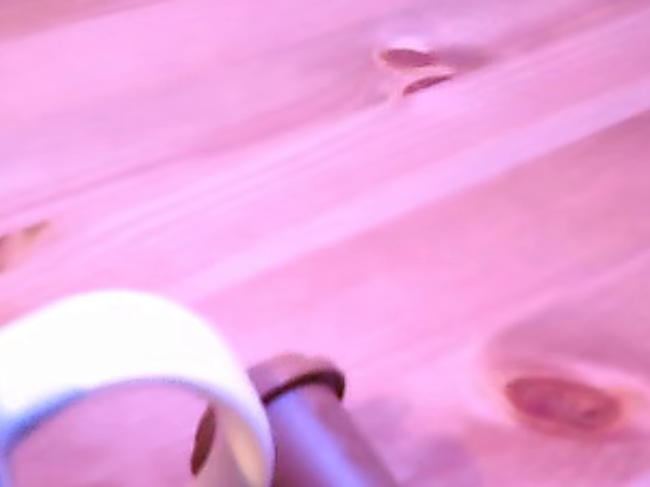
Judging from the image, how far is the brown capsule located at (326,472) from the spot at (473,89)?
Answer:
~6.7 in
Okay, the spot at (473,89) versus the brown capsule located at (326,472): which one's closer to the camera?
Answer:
the brown capsule located at (326,472)
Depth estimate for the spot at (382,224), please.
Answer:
~9.5 in
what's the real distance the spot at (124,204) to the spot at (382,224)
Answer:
~2.5 in
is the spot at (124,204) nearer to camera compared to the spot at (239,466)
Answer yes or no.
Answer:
no
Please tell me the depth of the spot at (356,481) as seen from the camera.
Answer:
~5.9 in
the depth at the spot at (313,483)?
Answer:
~5.9 in
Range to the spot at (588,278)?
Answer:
~8.8 in
